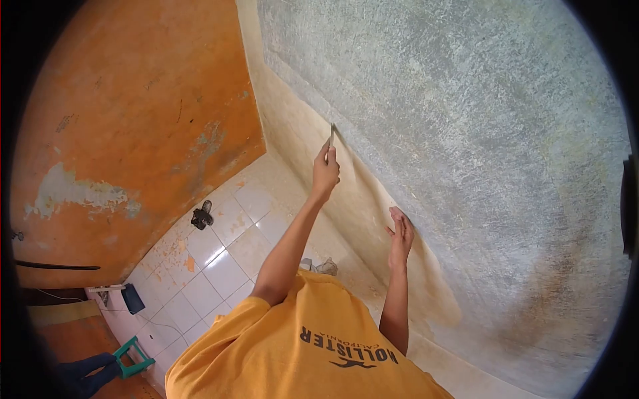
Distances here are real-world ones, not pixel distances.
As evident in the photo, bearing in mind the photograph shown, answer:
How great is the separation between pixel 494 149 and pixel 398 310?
405 mm

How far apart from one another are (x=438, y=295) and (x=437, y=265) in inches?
9.02

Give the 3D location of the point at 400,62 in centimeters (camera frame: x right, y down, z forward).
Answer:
(11.5, -22.1, 23.8)

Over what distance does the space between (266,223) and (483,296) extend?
1451mm

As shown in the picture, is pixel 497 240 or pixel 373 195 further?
pixel 373 195

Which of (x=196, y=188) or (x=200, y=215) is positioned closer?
(x=196, y=188)

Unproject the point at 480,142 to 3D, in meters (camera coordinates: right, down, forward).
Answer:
(0.220, -0.091, 0.216)

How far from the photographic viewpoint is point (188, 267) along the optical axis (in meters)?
1.398

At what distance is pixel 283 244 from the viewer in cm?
42.4

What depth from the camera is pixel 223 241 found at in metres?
1.474

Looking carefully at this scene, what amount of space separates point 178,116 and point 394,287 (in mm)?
1064

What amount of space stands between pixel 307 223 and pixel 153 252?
1.835 meters

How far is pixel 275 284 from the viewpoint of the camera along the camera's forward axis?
39.3 centimetres

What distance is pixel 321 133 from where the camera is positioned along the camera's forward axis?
63.6 cm

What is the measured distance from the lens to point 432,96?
0.783 ft

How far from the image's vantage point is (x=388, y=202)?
1.877 ft

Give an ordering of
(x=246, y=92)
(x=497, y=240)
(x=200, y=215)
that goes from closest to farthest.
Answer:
(x=497, y=240) → (x=246, y=92) → (x=200, y=215)

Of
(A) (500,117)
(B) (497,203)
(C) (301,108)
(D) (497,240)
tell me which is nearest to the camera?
(A) (500,117)

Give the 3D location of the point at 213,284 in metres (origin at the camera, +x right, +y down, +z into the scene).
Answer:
(-0.891, 0.625, 1.394)

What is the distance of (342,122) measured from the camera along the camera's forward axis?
500mm

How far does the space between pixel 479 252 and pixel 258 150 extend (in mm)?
1531

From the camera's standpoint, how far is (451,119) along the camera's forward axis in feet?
0.782

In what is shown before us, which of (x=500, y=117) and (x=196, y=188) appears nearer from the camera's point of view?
(x=500, y=117)
